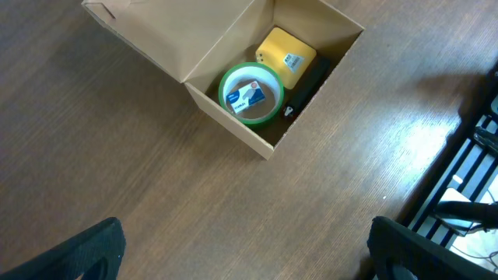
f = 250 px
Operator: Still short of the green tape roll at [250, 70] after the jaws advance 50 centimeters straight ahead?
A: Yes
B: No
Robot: B
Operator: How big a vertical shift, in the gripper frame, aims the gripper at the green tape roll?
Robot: Up 0.3 centimeters.
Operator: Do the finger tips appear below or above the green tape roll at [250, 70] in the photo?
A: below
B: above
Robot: A
